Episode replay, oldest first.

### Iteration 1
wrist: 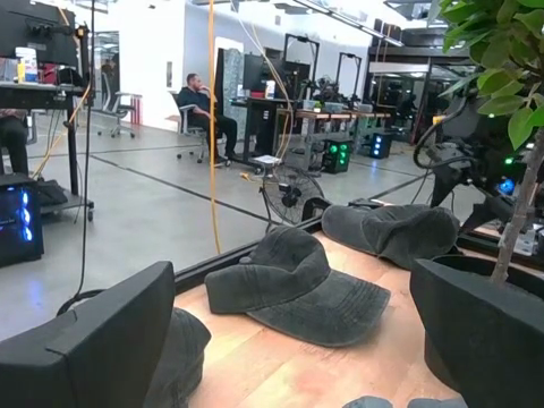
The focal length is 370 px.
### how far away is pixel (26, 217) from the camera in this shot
6.4 feet

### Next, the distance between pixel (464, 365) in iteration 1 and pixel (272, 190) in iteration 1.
9.5 feet

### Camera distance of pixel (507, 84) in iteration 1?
1.0 feet


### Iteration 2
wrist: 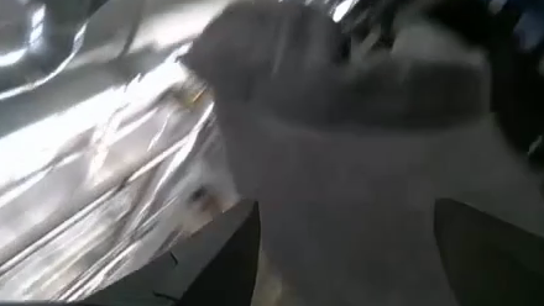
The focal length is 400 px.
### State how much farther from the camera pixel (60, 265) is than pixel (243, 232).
10.1 feet

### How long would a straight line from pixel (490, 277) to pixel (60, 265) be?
11.8 feet

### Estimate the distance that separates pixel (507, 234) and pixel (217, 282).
0.2 feet

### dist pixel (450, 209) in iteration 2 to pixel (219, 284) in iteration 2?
0.2 feet

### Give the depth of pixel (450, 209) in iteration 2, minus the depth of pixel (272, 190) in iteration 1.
-9.5 feet

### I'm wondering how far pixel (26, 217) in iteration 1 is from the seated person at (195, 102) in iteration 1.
11.1 feet

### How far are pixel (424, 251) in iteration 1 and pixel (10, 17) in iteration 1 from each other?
8.5 feet

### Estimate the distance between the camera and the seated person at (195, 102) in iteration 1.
16.4 feet

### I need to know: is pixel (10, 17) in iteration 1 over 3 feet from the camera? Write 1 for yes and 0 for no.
1

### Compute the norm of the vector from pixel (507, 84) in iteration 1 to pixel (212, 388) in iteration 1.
1.1 feet

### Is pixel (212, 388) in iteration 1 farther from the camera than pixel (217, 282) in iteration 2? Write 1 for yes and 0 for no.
1

